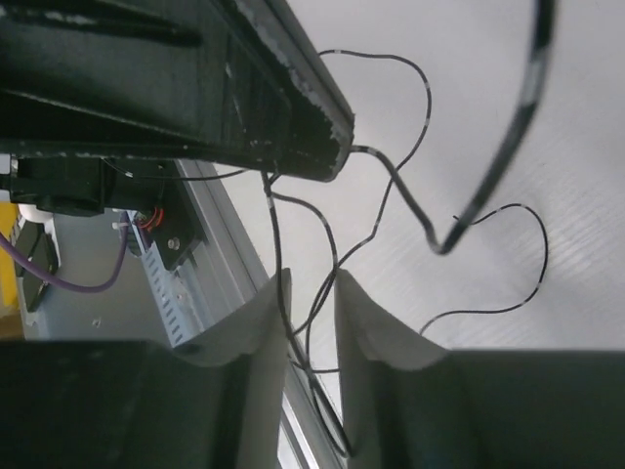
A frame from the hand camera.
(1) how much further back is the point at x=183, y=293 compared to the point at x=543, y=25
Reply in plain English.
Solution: Roughly 7.7 inches.
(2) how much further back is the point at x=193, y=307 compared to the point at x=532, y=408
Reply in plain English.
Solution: Roughly 14.3 inches.
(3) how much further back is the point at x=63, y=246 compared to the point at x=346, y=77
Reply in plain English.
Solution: Roughly 12.9 inches.
